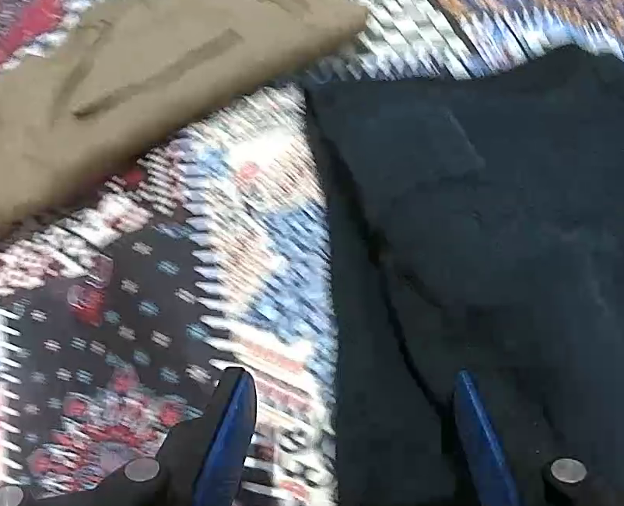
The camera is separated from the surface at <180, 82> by 26 cm.
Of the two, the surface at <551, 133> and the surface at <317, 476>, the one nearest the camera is the surface at <317, 476>.
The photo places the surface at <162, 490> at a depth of 7 cm.
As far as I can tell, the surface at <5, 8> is 45 cm from the camera.
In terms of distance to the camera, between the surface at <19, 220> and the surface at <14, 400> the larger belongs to the surface at <19, 220>.
